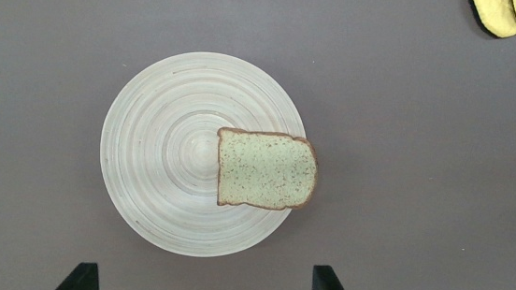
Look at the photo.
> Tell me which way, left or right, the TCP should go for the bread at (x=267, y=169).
right
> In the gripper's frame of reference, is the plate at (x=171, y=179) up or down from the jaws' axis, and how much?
3.9 centimeters down
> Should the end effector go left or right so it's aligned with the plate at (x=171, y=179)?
left
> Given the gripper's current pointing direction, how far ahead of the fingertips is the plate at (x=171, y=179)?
approx. 38.5 centimeters
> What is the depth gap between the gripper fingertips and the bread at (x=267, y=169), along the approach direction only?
approx. 34.8 centimeters
